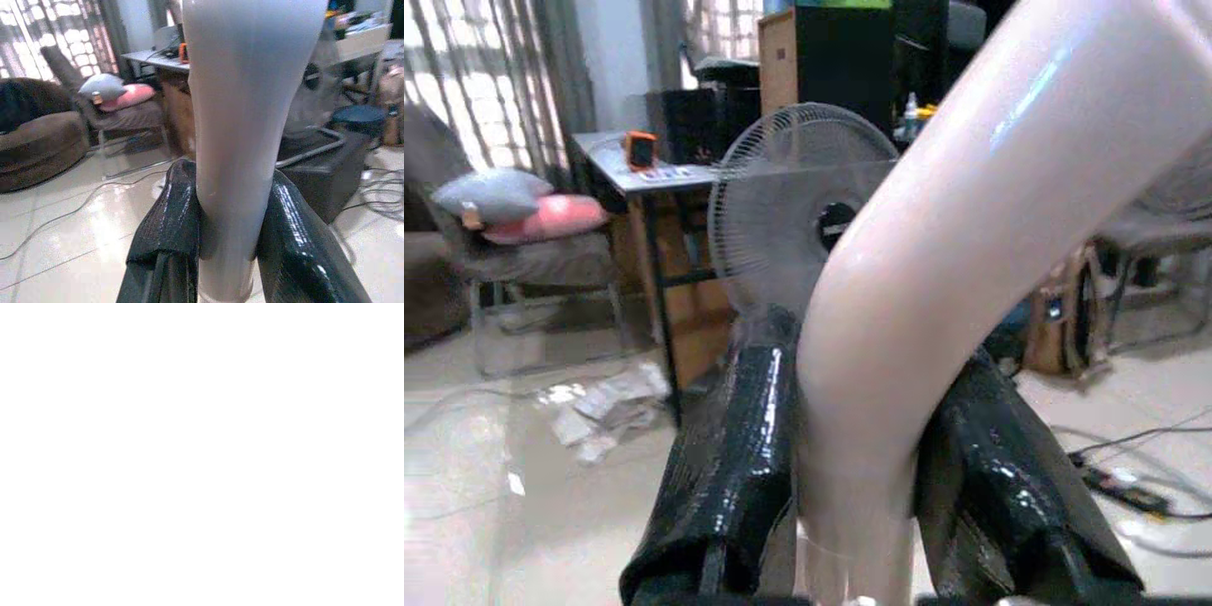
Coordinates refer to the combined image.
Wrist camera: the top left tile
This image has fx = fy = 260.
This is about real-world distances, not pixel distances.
The distance of the point at 285,161 from the point at 201,199 is about 90.1 centimetres.
The scene depth at the point at 368,200 is 108.2 centimetres.
In camera coordinates, the point at 285,161 has a depth of 92.1 centimetres.
Of the point at 359,159 and the point at 201,199, the one with the larger depth is the point at 359,159.
From the lens, the point at 353,236 is about 93.8 centimetres away.
